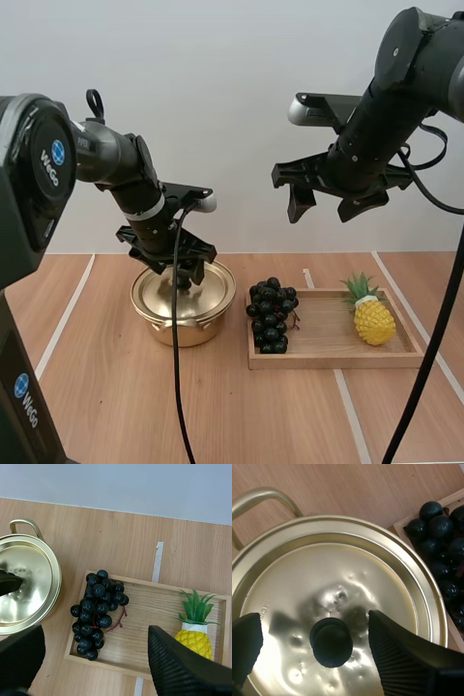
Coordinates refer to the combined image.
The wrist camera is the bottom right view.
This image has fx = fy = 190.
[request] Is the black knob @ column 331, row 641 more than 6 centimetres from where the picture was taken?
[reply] Yes.
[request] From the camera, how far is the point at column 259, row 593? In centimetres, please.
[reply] 13.4 centimetres.
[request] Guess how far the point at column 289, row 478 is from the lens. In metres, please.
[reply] 0.210 metres.
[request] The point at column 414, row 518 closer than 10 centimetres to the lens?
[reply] No.
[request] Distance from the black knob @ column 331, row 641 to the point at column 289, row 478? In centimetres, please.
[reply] 19.2 centimetres.
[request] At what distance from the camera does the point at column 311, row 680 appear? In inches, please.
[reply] 5.2 inches.
